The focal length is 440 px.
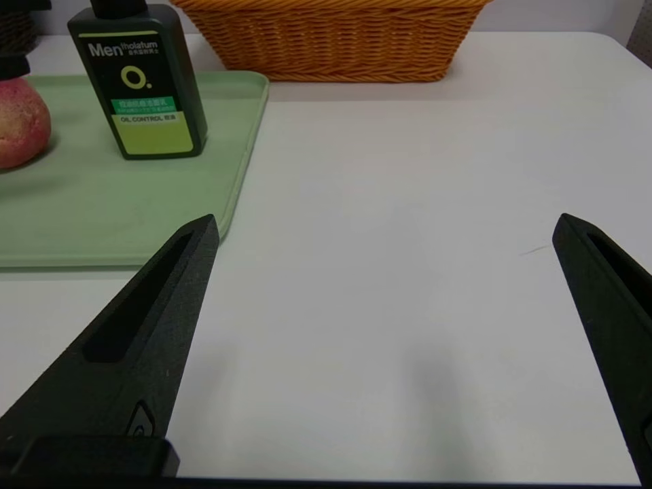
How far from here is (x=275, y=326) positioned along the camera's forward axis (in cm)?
23.0

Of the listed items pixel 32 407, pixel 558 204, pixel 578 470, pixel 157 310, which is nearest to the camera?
pixel 32 407

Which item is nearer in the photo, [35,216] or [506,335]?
[506,335]

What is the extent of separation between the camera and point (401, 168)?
33.2 cm

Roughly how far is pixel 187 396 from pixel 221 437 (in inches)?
1.08

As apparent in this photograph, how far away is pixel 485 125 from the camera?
37.7 cm

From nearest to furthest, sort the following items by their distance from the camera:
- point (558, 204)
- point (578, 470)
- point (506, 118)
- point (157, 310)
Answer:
point (157, 310) → point (578, 470) → point (558, 204) → point (506, 118)

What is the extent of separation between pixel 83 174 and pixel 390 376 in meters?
0.276

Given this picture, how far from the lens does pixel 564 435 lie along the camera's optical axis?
180 millimetres

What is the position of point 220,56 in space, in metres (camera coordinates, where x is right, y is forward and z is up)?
(-0.105, 0.445, 0.188)

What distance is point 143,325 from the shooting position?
81 mm

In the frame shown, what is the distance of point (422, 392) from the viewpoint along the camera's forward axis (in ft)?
0.649

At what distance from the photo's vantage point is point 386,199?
0.305 m

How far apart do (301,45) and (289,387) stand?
33.1cm

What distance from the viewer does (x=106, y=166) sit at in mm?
346

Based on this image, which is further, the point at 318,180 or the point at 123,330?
the point at 318,180

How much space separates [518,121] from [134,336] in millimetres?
380

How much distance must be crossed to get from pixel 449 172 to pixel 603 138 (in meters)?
0.145

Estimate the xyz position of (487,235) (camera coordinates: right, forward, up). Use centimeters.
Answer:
(10.2, 27.3, 0.6)

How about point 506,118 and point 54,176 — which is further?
point 506,118

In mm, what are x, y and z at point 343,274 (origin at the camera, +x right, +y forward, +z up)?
(11, 254, -17)

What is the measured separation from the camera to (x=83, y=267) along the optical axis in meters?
0.269

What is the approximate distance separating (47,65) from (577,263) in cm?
59.8
